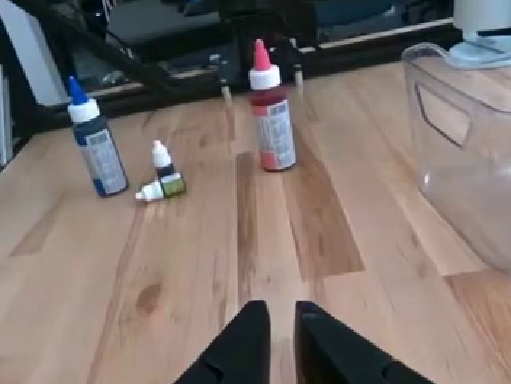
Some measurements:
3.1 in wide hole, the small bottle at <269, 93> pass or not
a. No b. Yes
b. Yes
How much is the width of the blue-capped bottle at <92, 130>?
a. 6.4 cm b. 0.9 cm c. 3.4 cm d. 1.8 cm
c. 3.4 cm
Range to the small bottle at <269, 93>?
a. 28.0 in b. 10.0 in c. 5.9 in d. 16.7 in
d. 16.7 in
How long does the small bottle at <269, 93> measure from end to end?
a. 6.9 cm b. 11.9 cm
b. 11.9 cm
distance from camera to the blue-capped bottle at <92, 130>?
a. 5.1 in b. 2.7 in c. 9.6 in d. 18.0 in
d. 18.0 in
